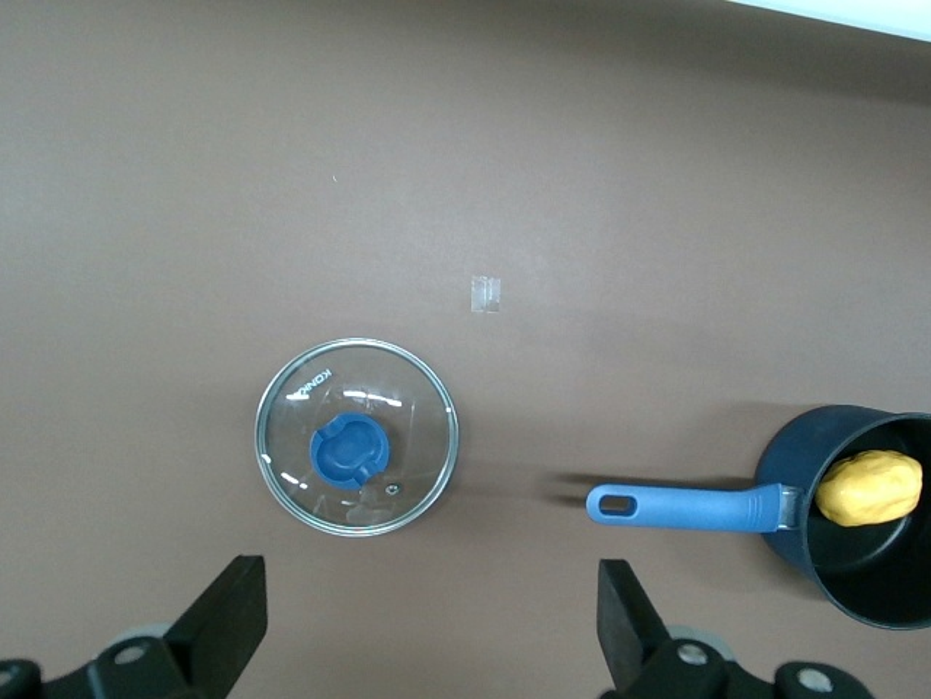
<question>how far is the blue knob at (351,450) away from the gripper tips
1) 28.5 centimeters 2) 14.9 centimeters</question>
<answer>1</answer>
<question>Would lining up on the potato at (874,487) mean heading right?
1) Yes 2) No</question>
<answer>1</answer>
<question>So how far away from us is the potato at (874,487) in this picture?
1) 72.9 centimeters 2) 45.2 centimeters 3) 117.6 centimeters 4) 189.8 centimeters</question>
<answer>2</answer>
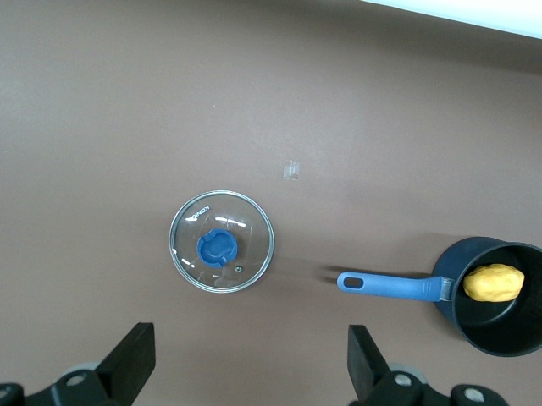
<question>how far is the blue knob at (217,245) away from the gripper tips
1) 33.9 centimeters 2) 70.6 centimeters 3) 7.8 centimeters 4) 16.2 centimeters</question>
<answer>1</answer>
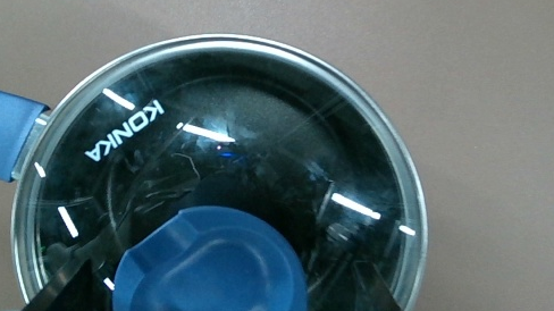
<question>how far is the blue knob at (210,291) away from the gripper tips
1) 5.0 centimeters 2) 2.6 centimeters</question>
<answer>2</answer>
